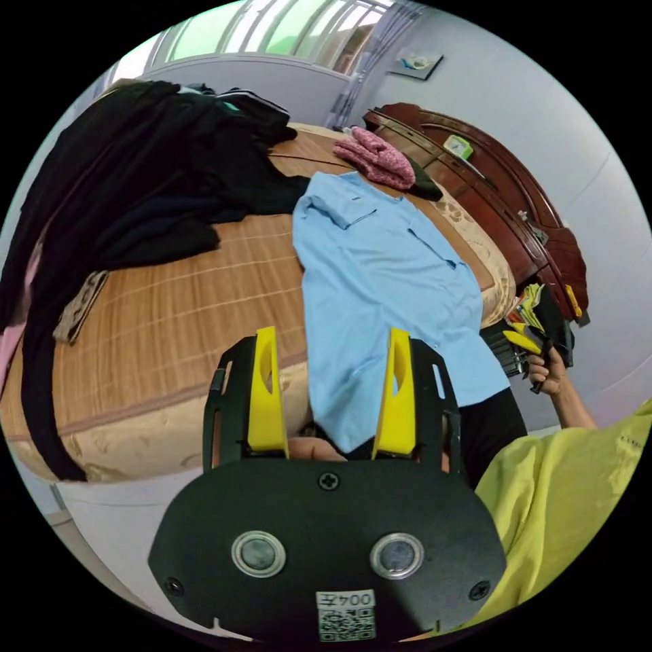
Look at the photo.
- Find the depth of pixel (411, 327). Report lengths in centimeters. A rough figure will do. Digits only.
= 36
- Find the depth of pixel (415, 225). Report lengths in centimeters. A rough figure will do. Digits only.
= 58
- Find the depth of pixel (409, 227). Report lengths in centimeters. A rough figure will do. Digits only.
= 55
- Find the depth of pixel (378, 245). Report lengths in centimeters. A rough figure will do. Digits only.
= 44
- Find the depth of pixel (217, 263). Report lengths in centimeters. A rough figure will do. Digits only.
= 28
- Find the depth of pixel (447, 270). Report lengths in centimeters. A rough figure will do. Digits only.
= 52
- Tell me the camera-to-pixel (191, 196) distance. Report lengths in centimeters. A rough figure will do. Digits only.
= 27
